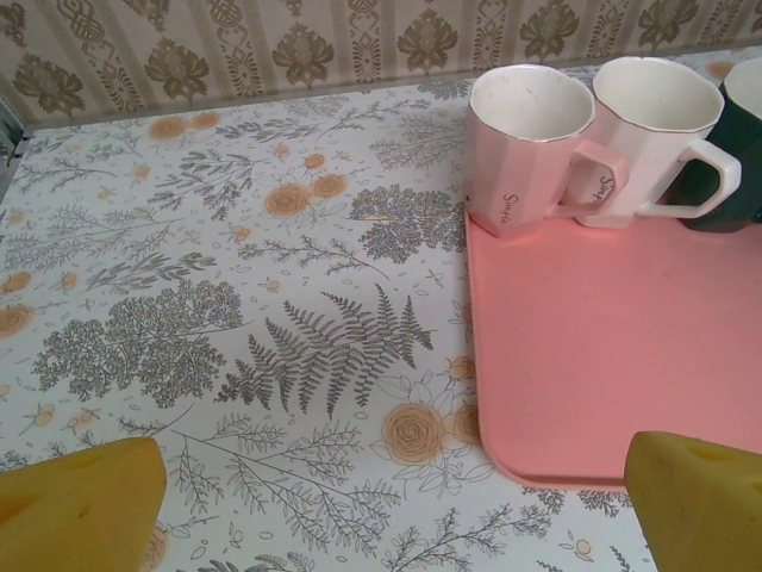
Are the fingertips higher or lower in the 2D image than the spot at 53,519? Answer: higher
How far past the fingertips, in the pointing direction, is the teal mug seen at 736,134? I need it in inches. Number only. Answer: 9.7
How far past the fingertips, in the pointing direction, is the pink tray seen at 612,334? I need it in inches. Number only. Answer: 8.5
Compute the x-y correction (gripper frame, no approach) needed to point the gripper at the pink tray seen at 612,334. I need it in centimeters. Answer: 16.1 to the right / 10.4 down
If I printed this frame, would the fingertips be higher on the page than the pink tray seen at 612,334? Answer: no
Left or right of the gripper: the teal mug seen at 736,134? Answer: right
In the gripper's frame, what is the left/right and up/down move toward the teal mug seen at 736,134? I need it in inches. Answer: 9.0 to the right / 1.2 up
